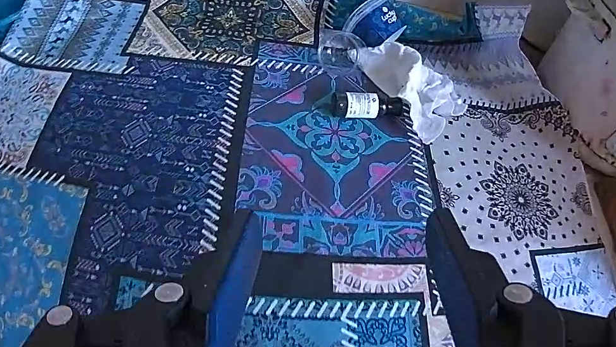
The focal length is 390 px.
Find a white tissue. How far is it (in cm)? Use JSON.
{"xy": [394, 67], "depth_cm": 44.5}
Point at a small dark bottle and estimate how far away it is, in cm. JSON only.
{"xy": [345, 104], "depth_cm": 39.4}
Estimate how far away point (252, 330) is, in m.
0.253
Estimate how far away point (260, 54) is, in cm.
44.6
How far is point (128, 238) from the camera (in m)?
0.271
